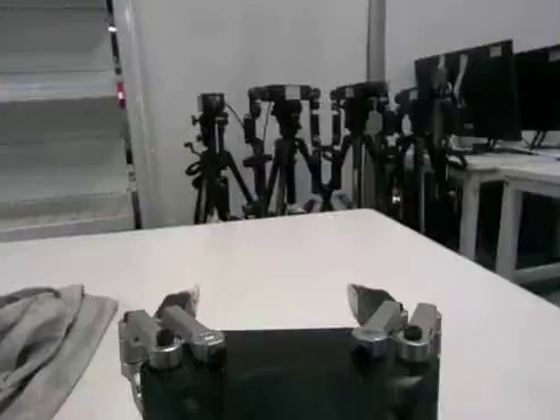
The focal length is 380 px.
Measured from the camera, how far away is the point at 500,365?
0.959 feet

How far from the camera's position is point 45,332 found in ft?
1.104

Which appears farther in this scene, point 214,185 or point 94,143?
point 94,143

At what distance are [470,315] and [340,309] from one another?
123 mm

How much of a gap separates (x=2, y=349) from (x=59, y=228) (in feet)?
2.525

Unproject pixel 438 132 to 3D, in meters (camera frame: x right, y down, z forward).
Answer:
(0.601, -0.291, 1.455)

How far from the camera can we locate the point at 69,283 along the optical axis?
47.5cm

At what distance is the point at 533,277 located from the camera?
5.054 ft

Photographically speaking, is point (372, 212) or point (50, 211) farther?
point (50, 211)

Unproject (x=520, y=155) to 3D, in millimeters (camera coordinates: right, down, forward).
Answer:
(924, -208, 1474)

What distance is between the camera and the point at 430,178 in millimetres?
1378

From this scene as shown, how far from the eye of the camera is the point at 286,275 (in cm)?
47.5

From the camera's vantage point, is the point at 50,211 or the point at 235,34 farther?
the point at 235,34

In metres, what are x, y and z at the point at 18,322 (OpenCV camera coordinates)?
(-0.247, 0.106, 0.343)

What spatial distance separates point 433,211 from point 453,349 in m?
1.155

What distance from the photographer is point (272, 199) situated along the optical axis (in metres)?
1.321

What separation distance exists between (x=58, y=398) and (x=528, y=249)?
2.331m

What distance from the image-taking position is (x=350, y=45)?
1768 mm

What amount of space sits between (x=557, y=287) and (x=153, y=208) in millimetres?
1714

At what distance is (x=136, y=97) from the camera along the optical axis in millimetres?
1380

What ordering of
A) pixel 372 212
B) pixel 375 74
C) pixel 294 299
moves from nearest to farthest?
pixel 294 299 < pixel 372 212 < pixel 375 74

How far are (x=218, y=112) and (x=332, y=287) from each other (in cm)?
77.5

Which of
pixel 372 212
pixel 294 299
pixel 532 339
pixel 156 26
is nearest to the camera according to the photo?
pixel 532 339
